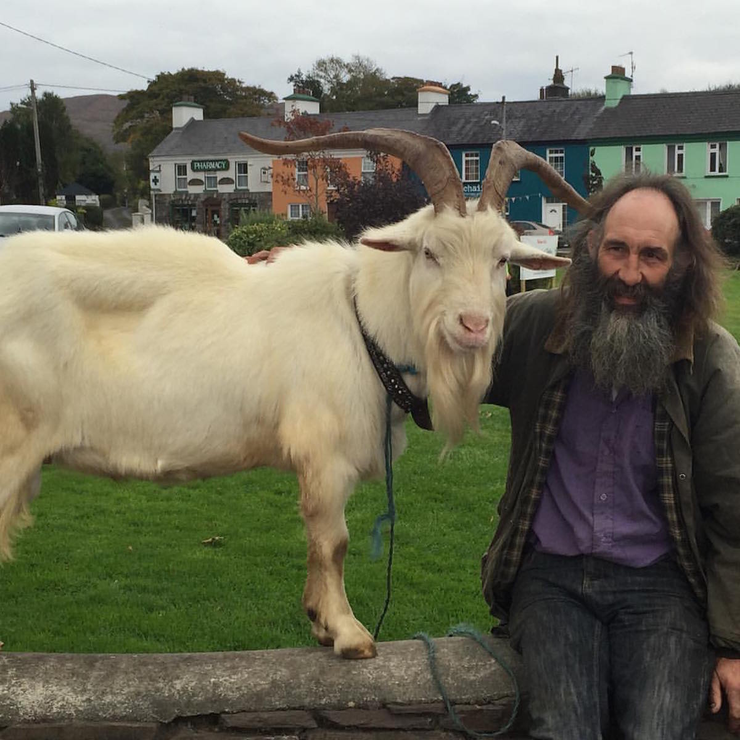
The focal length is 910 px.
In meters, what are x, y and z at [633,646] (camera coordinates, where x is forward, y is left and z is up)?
(2.97, -0.86, -0.90)

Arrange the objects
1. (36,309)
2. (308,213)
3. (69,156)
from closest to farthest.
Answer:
(36,309)
(308,213)
(69,156)

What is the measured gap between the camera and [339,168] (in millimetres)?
34312

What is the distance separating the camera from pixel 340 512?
3209 mm

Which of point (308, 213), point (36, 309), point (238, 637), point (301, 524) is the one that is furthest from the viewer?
point (308, 213)

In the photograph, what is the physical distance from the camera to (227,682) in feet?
10.8

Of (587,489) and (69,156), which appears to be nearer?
(587,489)

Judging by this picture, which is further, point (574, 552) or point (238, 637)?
point (238, 637)

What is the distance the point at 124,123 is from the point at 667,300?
6100cm

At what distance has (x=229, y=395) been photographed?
10.5ft

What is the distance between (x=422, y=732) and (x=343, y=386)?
1270 millimetres

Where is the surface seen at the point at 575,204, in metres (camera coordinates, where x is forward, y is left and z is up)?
(3.54, -0.80, 0.64)

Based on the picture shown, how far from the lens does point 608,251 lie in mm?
3160

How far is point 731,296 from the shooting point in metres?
18.0

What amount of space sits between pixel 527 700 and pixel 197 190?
43.1 m

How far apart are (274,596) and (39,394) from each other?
7.18 feet

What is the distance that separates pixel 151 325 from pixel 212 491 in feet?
11.8

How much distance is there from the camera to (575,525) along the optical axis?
316cm

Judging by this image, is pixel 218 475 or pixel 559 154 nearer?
pixel 218 475

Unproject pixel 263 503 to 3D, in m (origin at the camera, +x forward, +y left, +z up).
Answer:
(6.39, 0.75, -0.94)

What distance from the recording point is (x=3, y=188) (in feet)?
166

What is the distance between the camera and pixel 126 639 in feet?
14.5

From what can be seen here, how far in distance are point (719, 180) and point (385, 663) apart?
126 ft
